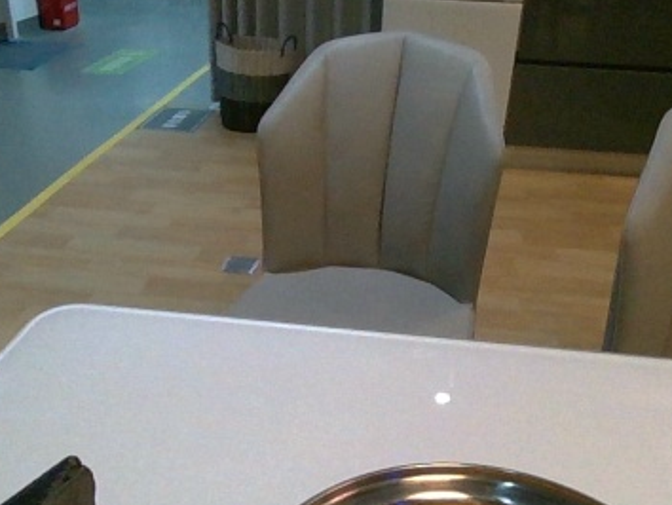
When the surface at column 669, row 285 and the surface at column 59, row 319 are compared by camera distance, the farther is the surface at column 669, row 285.
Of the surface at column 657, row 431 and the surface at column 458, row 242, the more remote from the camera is the surface at column 458, row 242.
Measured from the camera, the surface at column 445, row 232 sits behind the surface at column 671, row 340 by thirty centimetres.
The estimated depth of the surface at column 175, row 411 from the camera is sixty-nine centimetres.
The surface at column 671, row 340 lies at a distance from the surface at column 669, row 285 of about eleven centimetres.
